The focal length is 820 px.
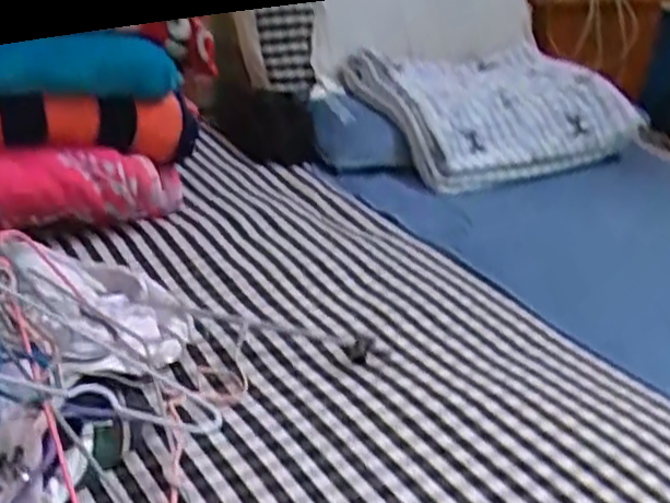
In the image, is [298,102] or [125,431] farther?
[298,102]

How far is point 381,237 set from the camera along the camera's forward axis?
3.375ft

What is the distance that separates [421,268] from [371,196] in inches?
12.57

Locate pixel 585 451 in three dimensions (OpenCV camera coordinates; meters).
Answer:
(0.216, 0.173, 0.721)

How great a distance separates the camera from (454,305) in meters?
0.94

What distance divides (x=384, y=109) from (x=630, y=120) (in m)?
0.45

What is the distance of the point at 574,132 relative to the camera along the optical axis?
4.462 feet

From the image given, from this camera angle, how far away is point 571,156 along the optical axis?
134.0cm

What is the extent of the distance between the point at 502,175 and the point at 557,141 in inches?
5.73

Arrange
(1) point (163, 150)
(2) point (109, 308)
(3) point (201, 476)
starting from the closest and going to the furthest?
(3) point (201, 476) < (2) point (109, 308) < (1) point (163, 150)

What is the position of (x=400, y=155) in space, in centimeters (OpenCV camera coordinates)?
(10.3, -15.1, 129.8)

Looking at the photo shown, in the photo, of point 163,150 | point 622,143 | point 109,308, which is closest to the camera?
point 109,308

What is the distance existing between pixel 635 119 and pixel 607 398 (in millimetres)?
798

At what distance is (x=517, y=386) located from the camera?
2.625ft

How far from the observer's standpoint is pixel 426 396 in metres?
0.79

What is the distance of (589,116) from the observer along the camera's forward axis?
55.00 inches

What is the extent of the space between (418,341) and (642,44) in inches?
50.12

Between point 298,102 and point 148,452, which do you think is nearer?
point 148,452

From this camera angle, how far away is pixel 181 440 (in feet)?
2.33

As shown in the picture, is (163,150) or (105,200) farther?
(163,150)

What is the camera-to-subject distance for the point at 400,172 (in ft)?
4.26

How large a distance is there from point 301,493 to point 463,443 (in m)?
0.15

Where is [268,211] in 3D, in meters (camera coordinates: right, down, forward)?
(-0.086, -0.052, 1.057)
